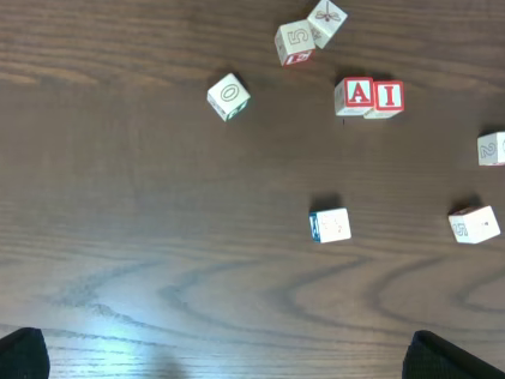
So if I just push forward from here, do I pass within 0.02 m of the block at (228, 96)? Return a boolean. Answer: true
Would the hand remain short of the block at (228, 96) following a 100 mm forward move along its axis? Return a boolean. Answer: true
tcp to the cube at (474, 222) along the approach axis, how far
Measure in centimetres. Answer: 27.4
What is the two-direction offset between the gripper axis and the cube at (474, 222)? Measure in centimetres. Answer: 25.3 to the right; 10.8 down
